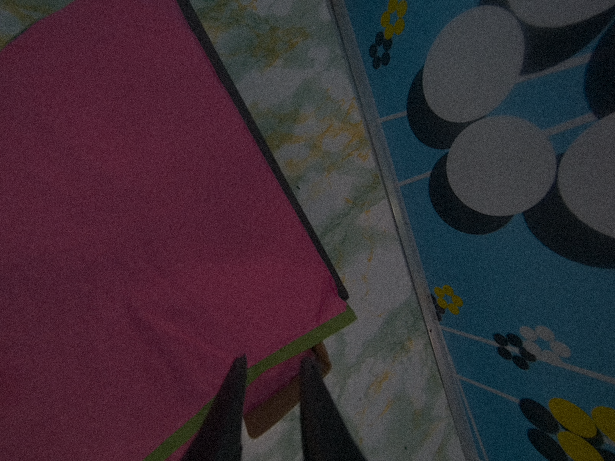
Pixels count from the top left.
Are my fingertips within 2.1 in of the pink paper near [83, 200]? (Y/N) N
